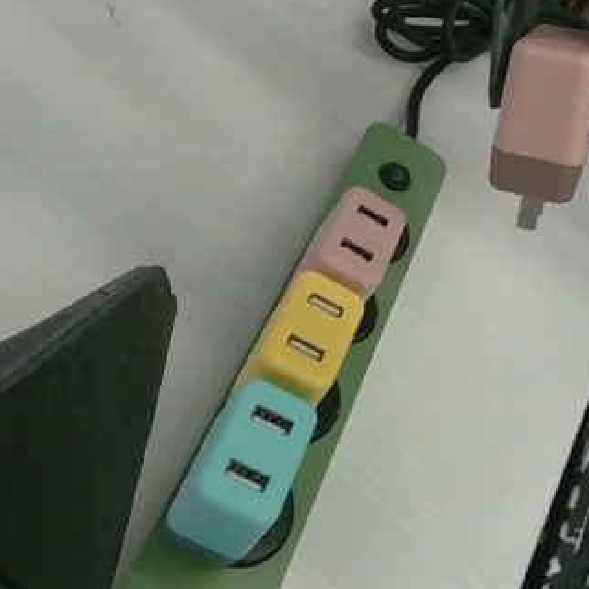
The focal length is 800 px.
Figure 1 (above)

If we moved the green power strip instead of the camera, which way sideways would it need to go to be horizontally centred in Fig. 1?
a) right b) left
a

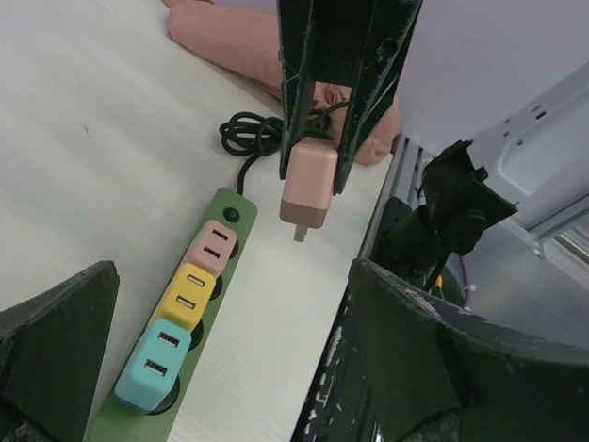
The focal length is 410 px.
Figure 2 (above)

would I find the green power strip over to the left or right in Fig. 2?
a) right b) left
b

